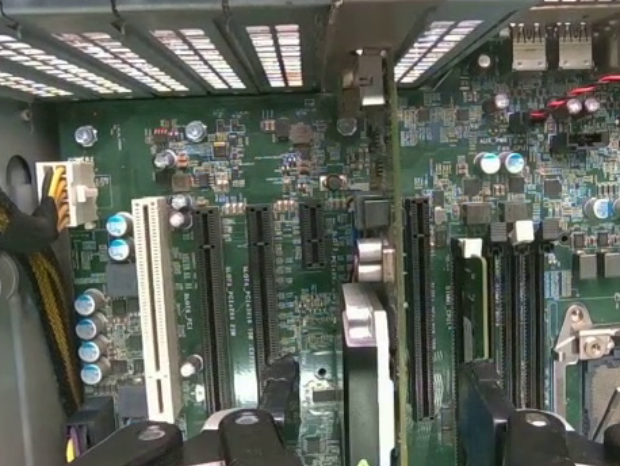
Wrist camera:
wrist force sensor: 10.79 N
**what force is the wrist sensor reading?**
the wrist force sensor reads 10.79 N.

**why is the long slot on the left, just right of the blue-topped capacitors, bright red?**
it isn't red, it's white or cream.

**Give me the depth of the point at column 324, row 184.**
~21.1 cm

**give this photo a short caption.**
a robot gripper reaching into an open desktop computer.

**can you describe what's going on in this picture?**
it's a close view inside an open computer case, with a green circuit board full of slots, capacitors and small chips. a card stands upright near the middle, and a bundle of wires plugs into a connector on the left. black gripper parts show along the bottom edge.

